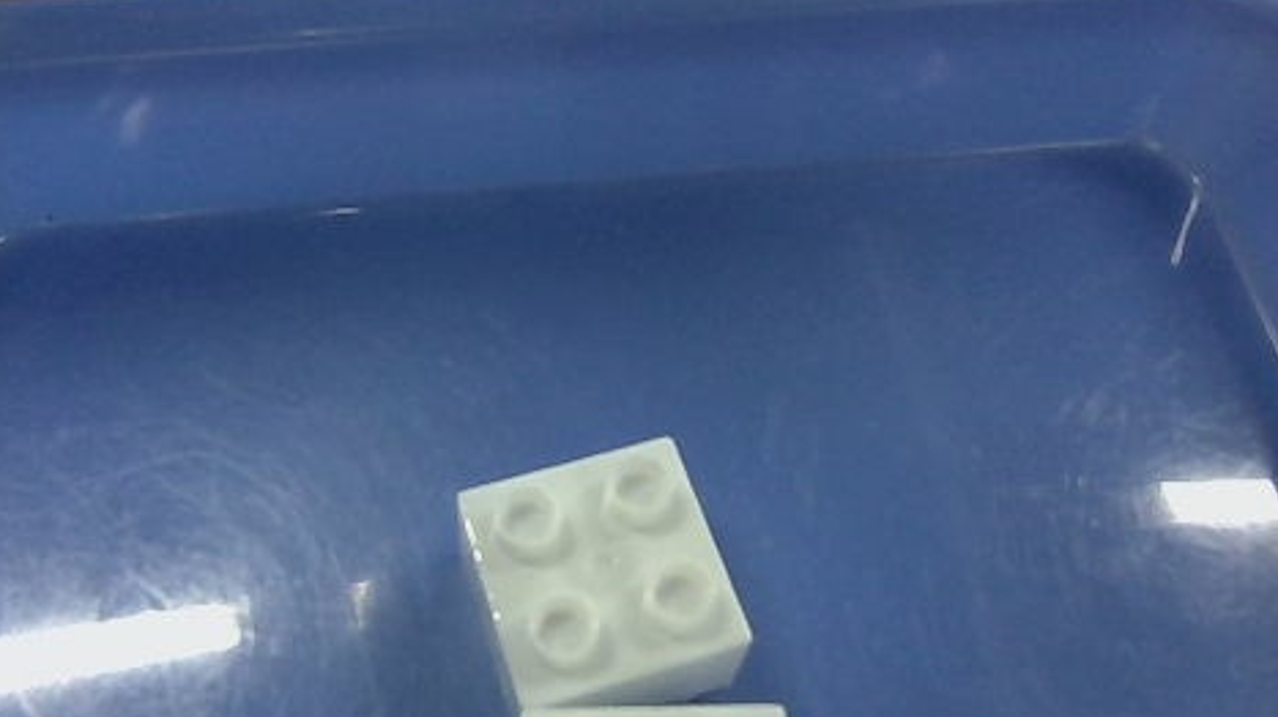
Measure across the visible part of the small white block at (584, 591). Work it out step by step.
Real size ≈ 3.2 cm
Edge pixels: (493, 620), (718, 551)
Apparent size = sqrt((718 - 493)^2 + (620 - 551)^2) = 235 px
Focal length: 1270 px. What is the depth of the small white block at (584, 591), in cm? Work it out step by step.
Depth = focal length * real size / apparent size = 1270 * 3.2 / 235 = 17.3 cm
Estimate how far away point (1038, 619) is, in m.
0.189
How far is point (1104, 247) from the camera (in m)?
0.223
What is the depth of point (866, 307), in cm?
21.6
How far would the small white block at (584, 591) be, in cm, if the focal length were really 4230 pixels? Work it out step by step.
Depth = focal length * real size / apparent size = 4230 * 3.2 / 235 = 57.6 cm
